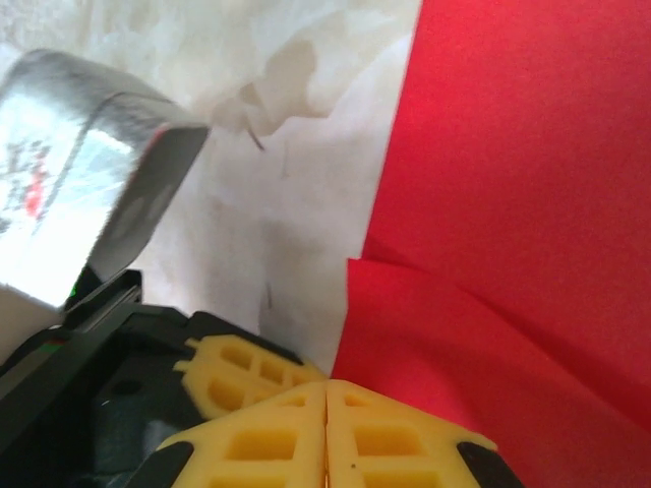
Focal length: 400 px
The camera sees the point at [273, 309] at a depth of 15 cm.
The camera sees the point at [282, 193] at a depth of 14 cm.
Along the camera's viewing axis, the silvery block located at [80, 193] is 6 cm out.
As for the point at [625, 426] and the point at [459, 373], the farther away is the point at [459, 373].
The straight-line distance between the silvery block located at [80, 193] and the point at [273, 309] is 9 cm.
